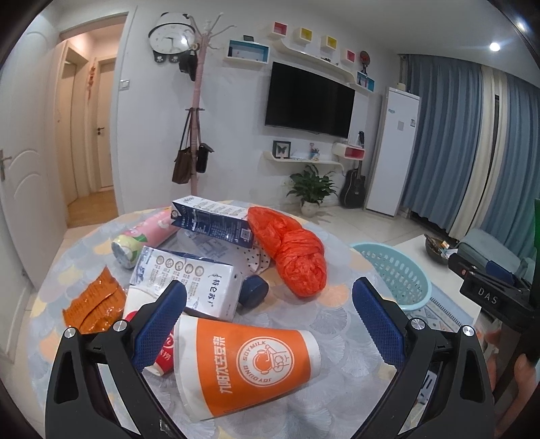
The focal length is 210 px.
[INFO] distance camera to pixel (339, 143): 2.2 metres
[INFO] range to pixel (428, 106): 1.9 metres
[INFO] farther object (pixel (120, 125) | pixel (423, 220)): pixel (423, 220)
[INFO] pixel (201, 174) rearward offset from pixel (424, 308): 1.1 metres
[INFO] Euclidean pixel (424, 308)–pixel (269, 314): 0.8 metres
